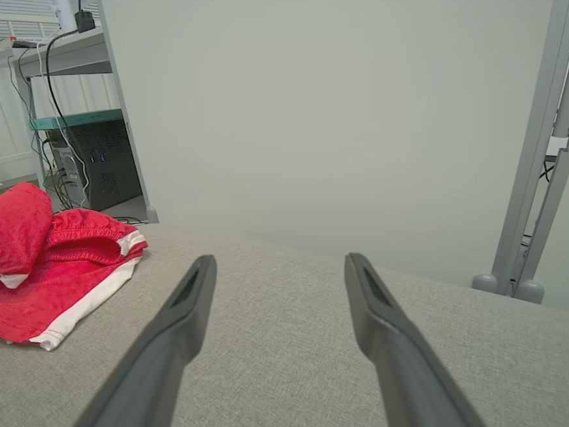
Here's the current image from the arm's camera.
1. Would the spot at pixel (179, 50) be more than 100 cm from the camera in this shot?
No.
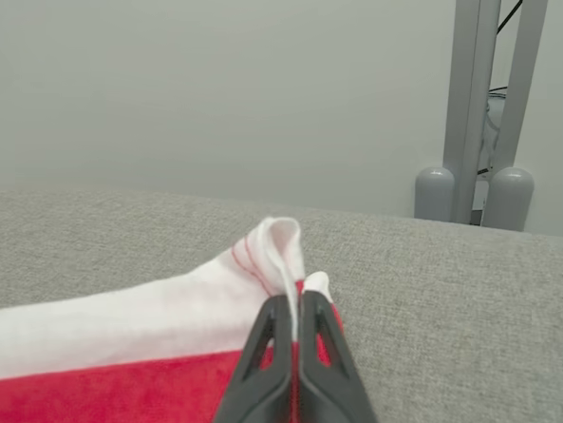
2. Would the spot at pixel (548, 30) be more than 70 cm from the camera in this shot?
No.
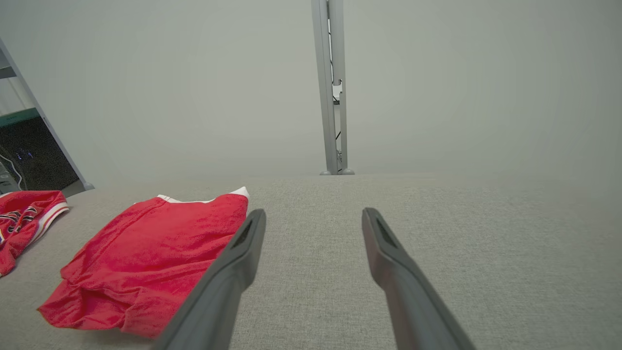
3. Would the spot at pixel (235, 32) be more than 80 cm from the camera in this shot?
No.
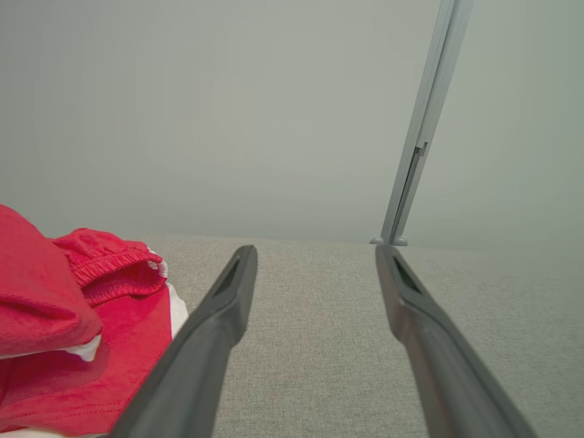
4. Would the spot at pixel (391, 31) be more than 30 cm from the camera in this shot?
Yes.
